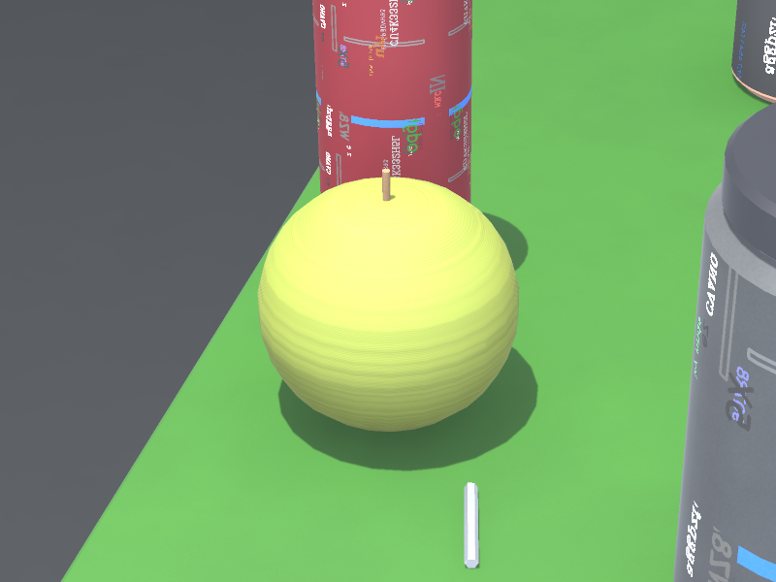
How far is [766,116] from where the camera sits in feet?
1.584

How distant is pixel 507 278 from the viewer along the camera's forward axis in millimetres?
592

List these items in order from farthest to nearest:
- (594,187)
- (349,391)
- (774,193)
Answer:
(594,187) → (349,391) → (774,193)

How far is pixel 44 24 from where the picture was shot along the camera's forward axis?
2316 mm

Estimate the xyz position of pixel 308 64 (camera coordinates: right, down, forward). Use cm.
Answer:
(-9.2, -26.4, 221.2)

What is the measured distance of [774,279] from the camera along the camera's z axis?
0.451 meters

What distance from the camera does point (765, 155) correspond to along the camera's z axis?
0.466m

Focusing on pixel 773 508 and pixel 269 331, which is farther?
pixel 269 331

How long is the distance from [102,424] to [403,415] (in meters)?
1.078

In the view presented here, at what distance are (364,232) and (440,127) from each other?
7.0cm

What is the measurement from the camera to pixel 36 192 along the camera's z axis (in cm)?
197.1

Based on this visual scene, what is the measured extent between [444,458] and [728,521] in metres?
0.132

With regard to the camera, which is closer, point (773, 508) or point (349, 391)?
point (773, 508)

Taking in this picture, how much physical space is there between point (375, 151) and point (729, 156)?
18.7cm

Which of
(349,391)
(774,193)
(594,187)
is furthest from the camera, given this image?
(594,187)

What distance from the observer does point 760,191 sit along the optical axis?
1.480ft

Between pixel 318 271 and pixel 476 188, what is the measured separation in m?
0.184

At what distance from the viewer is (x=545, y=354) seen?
65.2cm

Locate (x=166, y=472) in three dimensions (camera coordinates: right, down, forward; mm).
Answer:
(-70, 58, 601)

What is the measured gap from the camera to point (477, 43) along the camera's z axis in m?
0.859

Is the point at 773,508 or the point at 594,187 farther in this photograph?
the point at 594,187

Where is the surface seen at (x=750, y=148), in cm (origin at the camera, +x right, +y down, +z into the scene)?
(9.0, -3.5, 46.9)

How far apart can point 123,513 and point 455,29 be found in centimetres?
18.8
